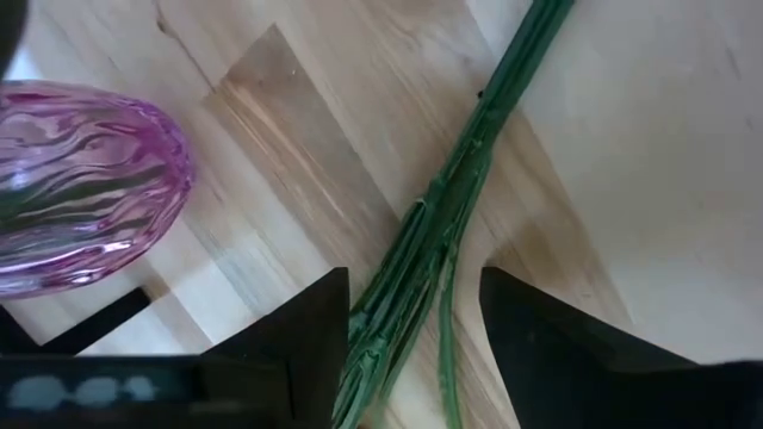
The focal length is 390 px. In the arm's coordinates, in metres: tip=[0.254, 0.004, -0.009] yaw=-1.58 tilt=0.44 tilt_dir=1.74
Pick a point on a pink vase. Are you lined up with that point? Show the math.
Pink vase: pixel (82, 179)
Going straight down, the gripper lands at: (420, 284)
Error right in the picture ≈ -0.076 m
Error up in the picture ≈ 0.032 m
Picture right, in the arm's axes = (cos(yaw), sin(yaw)) = (cos(-1.58), sin(-1.58)) = (-0.009, -1.000)
Picture up, in the arm's axes = (-sin(yaw), cos(yaw)) = (1.000, -0.009)
Move = error right × picture right + error up × picture up = -0.076 × (-0.009, -1.000) + 0.032 × (1.000, -0.009) = (0.033, 0.076) m
Goal = tip + move = (0.254, 0.004) + (0.033, 0.076) = (0.287, 0.080) m
Length of the move = √(0.033² + 0.076²) = 0.083 m
Lined up (within 0.02 m)? 0.083 ≥ 0.02, so no
